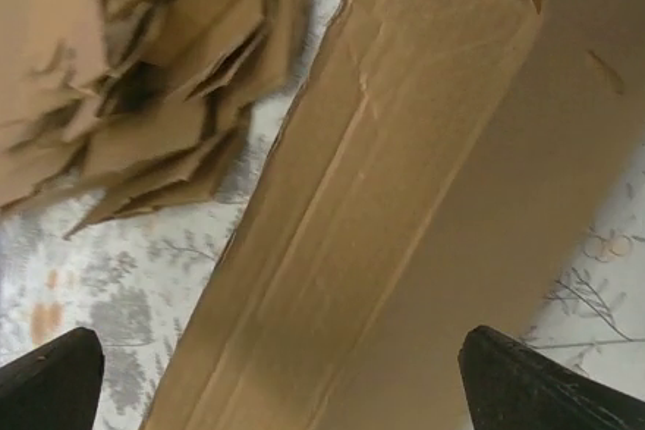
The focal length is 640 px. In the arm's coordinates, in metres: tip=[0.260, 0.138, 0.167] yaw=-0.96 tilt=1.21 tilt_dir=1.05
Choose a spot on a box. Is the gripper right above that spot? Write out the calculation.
Box: pixel (471, 112)
Going straight down, the gripper lands at: (582, 343)
Gap right in the picture ~ 0.031 m, after correcting for the viewing angle (in raw pixels, the point is left of the landing spot)
Gap up in the picture ~ 0.056 m
Picture right, in the arm's axes = (cos(yaw), sin(yaw)) = (cos(-0.96), sin(-0.96)) = (0.574, -0.819)
Picture up, in the arm's axes = (-sin(yaw), cos(yaw)) = (0.819, 0.574)
Move = gap right * picture right + gap up * picture up = 0.031 * (0.574, -0.819) + 0.056 * (0.819, 0.574) = (0.064, 0.007) m
New position = tip + move = (0.260, 0.138) + (0.064, 0.007) = (0.324, 0.145) m
Length of the move = sqrt(0.064**2 + 0.007**2) = 0.064 m
Lined up (within 0.02 m)? 0.064 >= 0.02, so no
